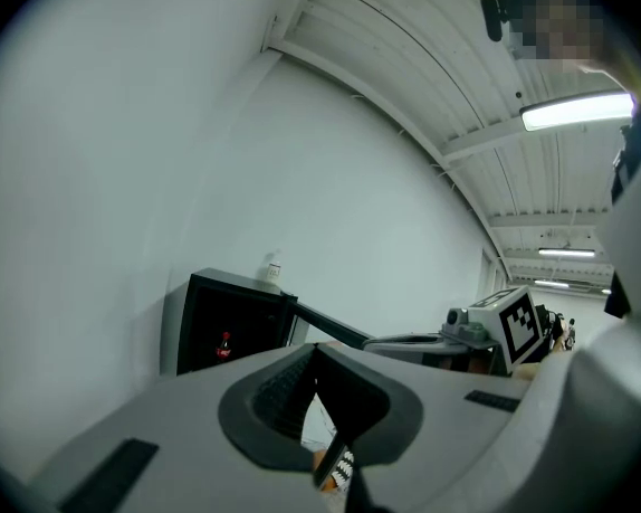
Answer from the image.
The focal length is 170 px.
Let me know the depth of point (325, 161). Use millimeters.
1122 millimeters from the camera.
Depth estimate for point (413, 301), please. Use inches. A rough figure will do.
The camera is 60 inches from point (413, 301).
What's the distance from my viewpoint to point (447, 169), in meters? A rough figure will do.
1.69 meters or so.
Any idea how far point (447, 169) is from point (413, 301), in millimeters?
Straight line: 1650 millimeters.
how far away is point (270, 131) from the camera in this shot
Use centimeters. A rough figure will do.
I'd estimate 95 centimeters.
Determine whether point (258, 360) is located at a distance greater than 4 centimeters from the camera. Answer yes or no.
Yes.
